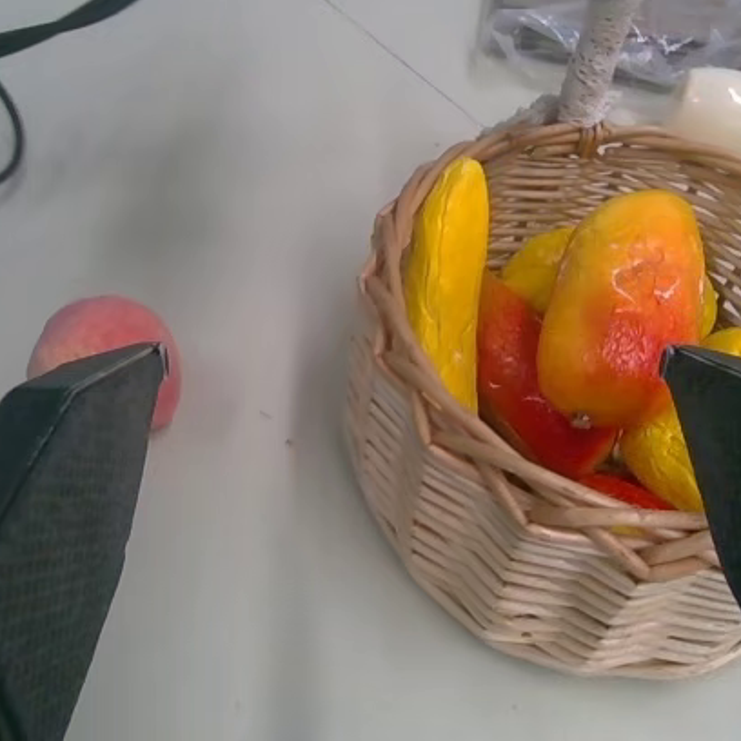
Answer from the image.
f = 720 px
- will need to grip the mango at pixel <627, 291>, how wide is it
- Probably around 4.9 cm.
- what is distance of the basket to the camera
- Looks like 19.2 cm.
